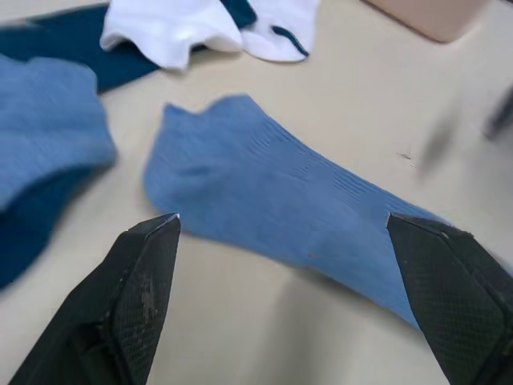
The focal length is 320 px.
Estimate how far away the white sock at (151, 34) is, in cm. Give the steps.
True size ≈ 9.4 cm
Endpoints: (103, 34), (240, 34)
Size in pixels = 240 - 103 = 137 px
Distance from the camera = focal length · true size / size in pixels = 320 · 9.4 / 137 = 22.0 cm
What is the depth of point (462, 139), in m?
0.232
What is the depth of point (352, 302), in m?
0.140
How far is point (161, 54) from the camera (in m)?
0.200
